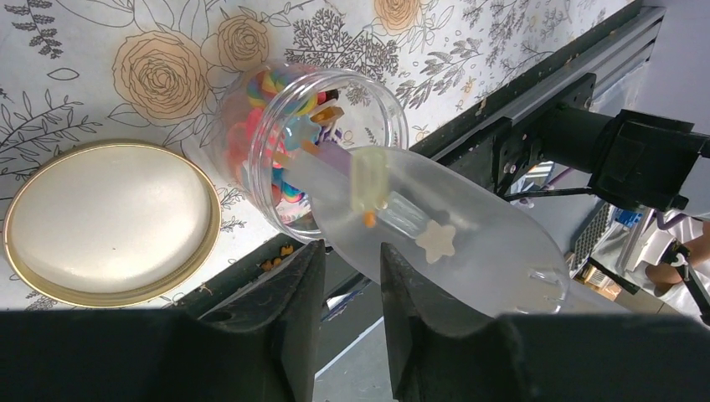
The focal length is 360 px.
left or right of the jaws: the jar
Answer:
left
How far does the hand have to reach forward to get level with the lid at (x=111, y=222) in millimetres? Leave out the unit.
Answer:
21
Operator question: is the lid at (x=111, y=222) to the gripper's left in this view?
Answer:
Yes
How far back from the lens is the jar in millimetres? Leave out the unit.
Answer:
154
